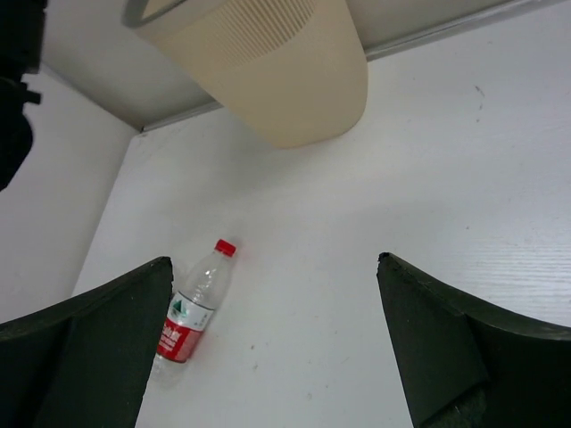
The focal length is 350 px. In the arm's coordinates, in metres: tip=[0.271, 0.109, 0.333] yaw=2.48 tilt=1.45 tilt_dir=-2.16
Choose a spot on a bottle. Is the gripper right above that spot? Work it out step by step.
Bottle: at (197, 299)
Spot straight below the gripper: (431, 365)
Error right in the image ≈ -0.300 m
Error up in the image ≈ 0.111 m
Image right, in the arm's axes = (cos(yaw), sin(yaw)) = (cos(2.48), sin(2.48)) = (-0.789, 0.614)
Image up, in the arm's axes = (-sin(yaw), cos(yaw)) = (-0.614, -0.789)
Move = error right * image right + error up * image up = -0.300 * (-0.789, 0.614) + 0.111 * (-0.614, -0.789) = (0.169, -0.272) m
Goal = tip + move = (0.271, 0.109) + (0.169, -0.272) = (0.440, -0.163) m
Distance to move = sqrt(0.169^2 + (-0.272)^2) = 0.320 m
Lined up (within 0.02 m)? 0.320 >= 0.02, so no
